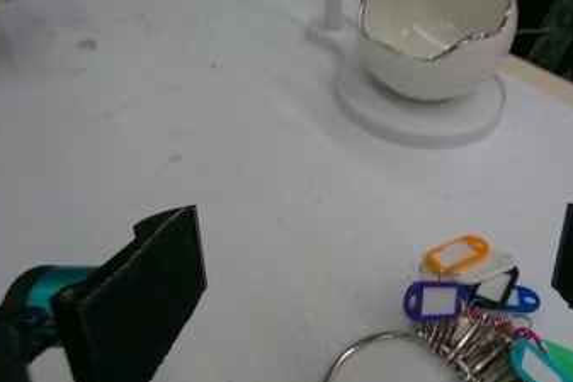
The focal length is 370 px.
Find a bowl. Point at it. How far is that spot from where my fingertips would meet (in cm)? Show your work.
Where the fingertips would meet: pixel (367, 224), depth ≈ 11.2 cm
Bowl: pixel (434, 43), depth ≈ 36.1 cm
Ahead = object depth - fingertip depth = 36.1 - 11.2 = 24.9 cm
Right of the fingertips ≈ 8.6 cm
Down from the fingertips ≈ -16.3 cm
Distance = sqrt(ahead^2 + right^2 + down^2) = sqrt(24.9^2 + 8.6^2 + (-16.3)^2) = 31.0 cm
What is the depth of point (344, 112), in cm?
35.2
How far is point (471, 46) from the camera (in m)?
0.274
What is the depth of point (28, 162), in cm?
30.1
